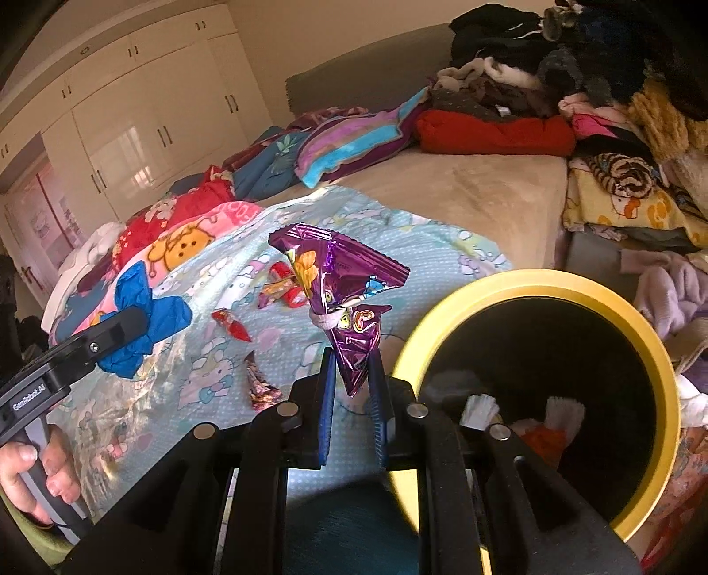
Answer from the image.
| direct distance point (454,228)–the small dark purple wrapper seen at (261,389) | 32.6 centimetres |
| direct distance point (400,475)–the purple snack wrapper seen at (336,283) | 12.2 centimetres |
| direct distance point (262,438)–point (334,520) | 14.5 centimetres |
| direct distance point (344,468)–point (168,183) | 293.9 centimetres |
